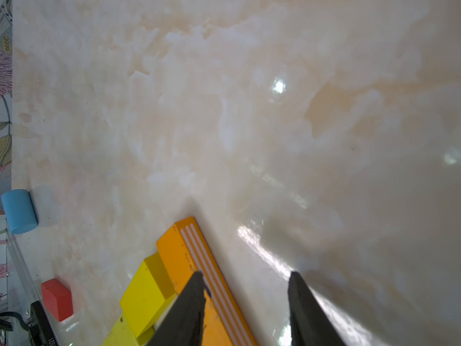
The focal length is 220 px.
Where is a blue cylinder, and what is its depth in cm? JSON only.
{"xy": [17, 205], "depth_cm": 31.7}
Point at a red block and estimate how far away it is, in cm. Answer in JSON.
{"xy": [56, 294], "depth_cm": 26.9}
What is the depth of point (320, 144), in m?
0.094
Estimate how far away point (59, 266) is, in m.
0.288
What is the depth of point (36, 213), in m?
0.328
